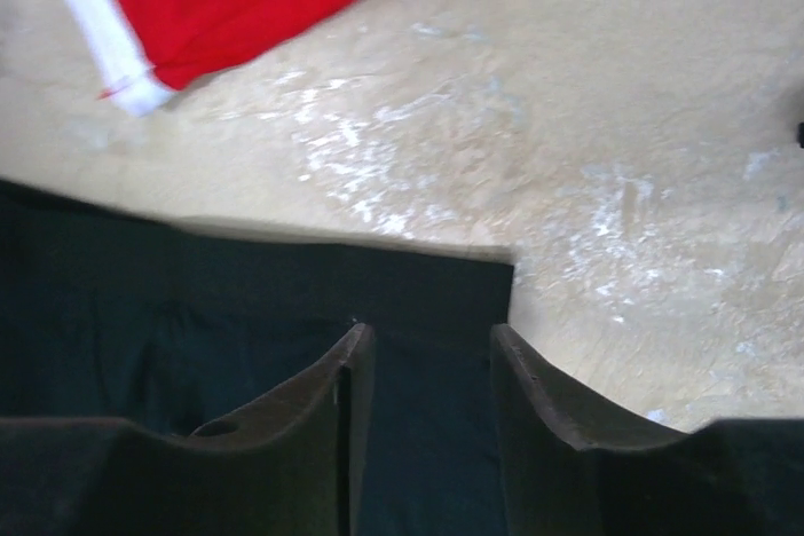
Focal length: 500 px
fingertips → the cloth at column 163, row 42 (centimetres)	15.1
